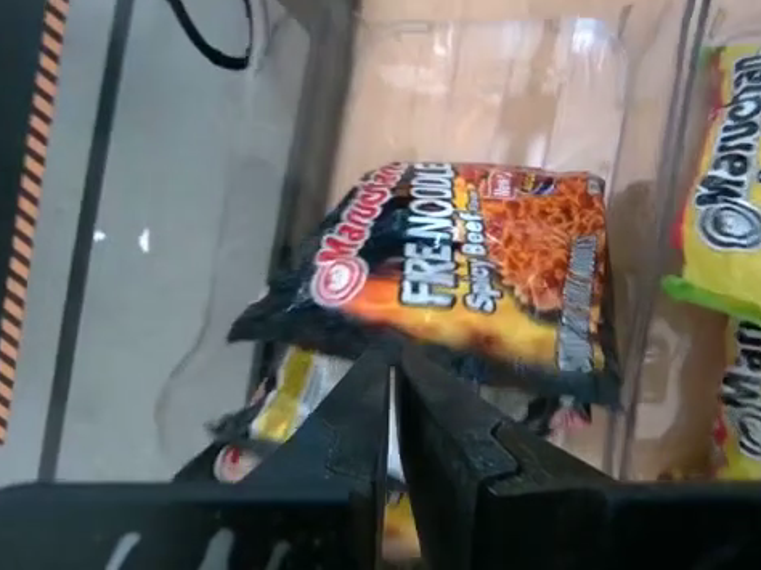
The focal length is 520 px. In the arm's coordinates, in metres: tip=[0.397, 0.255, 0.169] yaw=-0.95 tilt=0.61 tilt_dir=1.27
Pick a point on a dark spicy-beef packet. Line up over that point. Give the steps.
Dark spicy-beef packet: at (469, 257)
Spot straight below the gripper: (503, 361)
Error right in the picture ≈ 0.000 m
Error up in the picture ≈ 0.038 m
Picture right, in the arm's axes = (cos(yaw), sin(yaw)) = (cos(-0.95), sin(-0.95)) = (0.582, -0.813)
Picture up, in the arm's axes = (-sin(yaw), cos(yaw)) = (0.813, 0.582)
Move = error right * picture right + error up * picture up = 0.000 * (0.582, -0.813) + 0.038 * (0.813, 0.582) = (0.031, 0.022) m
New position = tip + move = (0.397, 0.255) + (0.031, 0.022) = (0.428, 0.277) m
Distance to move = sqrt(0.031^2 + 0.022^2) = 0.038 m
Lined up already (within 0.02 m)? 0.038 >= 0.02, so no
